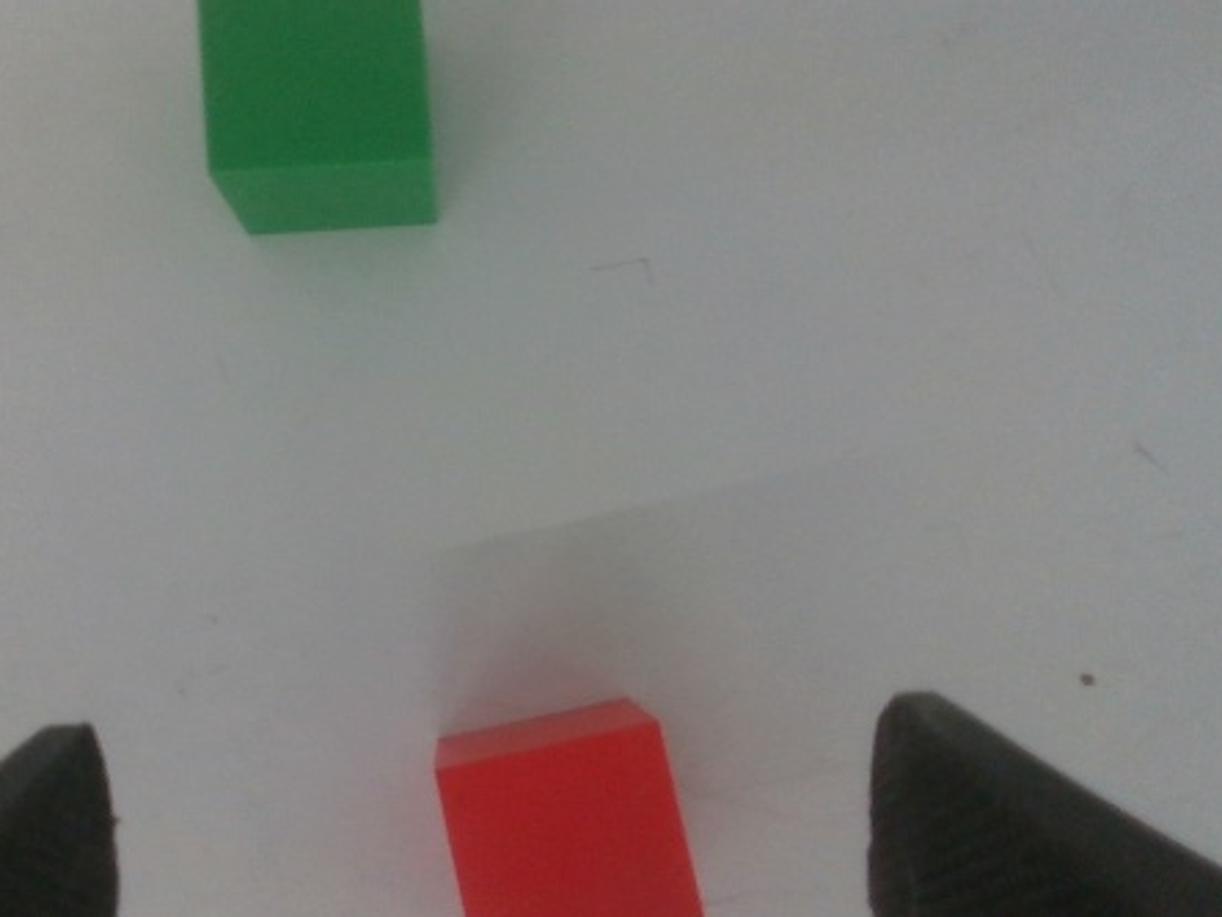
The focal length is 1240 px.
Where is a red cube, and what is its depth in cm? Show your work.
Pixel: (571, 835)
Endpoints: (456, 872), (685, 821)
Size in pixels = sqrt((685 - 456)^2 + (872 - 821)^2) = 235 px
Real size: about 4.6 cm
Depth = focal length * real size / size in pixels = 1240 * 4.6 / 235 = 24.3 cm
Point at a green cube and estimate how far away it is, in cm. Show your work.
Pixel: (309, 106)
Endpoints: (205, 114), (428, 101)
Size in pixels = sqrt((428 - 205)^2 + (114 - 101)^2) = 223 px
Real size: about 4.5 cm
Depth = focal length * real size / size in pixels = 1240 * 4.5 / 223 = 25.0 cm
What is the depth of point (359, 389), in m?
0.315
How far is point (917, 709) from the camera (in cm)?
11.1
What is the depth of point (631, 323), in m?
0.320
